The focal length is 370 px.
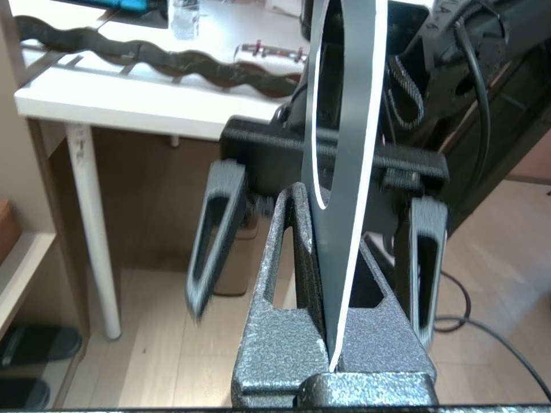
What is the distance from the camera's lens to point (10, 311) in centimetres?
58.8

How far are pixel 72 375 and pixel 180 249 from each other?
1.663ft

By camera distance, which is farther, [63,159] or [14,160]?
[63,159]

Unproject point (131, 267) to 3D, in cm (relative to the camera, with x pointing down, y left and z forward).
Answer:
(19.6, 46.5, 119.8)

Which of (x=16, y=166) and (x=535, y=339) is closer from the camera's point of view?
(x=16, y=166)

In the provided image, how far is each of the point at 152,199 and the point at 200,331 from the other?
0.609 metres

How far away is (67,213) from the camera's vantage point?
2.671ft

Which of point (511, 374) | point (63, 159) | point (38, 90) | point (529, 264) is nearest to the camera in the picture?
point (38, 90)

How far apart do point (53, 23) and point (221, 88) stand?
1.019 ft

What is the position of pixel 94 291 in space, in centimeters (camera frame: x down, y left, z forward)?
(24.4, 51.9, 106.6)

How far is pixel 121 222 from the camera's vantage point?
134.3cm

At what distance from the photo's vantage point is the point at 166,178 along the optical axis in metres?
1.586

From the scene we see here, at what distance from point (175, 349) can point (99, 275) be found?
1.058 feet

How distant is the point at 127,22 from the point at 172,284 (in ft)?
2.433

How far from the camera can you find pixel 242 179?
21.3 centimetres

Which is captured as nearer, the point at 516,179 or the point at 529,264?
the point at 529,264

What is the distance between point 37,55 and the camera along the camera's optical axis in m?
0.611

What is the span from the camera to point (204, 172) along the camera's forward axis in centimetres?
166.2

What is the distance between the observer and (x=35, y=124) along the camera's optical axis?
0.605m

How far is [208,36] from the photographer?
79.6 cm

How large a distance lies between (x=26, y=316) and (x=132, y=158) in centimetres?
92.1

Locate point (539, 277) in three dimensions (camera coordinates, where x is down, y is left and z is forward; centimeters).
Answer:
(30.0, -111.6, 156.3)

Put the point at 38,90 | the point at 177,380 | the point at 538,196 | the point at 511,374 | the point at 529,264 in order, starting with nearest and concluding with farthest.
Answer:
the point at 38,90
the point at 177,380
the point at 511,374
the point at 529,264
the point at 538,196
